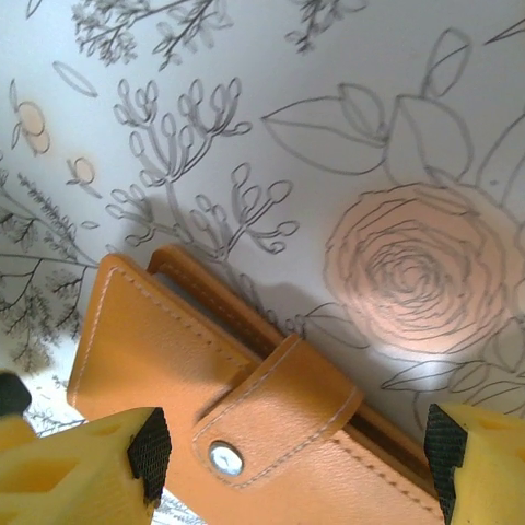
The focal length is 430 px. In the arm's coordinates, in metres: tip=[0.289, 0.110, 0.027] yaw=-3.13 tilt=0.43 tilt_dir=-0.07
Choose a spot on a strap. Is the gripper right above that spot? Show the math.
Strap: at (293, 404)
Going straight down, the gripper lands at: (298, 424)
Offset right in the picture ≈ -0.001 m
Offset up in the picture ≈ 0.005 m
Picture right, in the arm's axes = (cos(yaw), sin(yaw)) = (cos(-3.13), sin(-3.13)) = (-1.000, -0.012)
Picture up, in the arm's axes = (-sin(yaw), cos(yaw)) = (0.012, -1.000)
Move = offset right × picture right + offset up × picture up = -0.001 × (-1.000, -0.012) + 0.005 × (0.012, -1.000) = (0.001, -0.005) m
New position = tip + move = (0.289, 0.110) + (0.001, -0.005) = (0.290, 0.105) m
Length of the move = √(0.001² + (-0.005)²) = 0.005 m
Lined up (within 0.02 m)? 0.005 < 0.02, so yes
